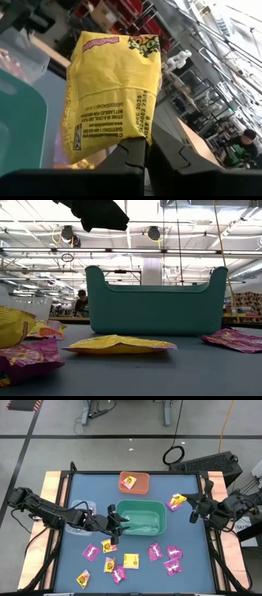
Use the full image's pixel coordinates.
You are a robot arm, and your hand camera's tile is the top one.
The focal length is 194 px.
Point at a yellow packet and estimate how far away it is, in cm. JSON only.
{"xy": [111, 94], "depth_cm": 9.3}
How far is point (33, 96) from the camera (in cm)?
41.5
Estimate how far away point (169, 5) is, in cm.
463.0
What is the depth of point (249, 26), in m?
3.986
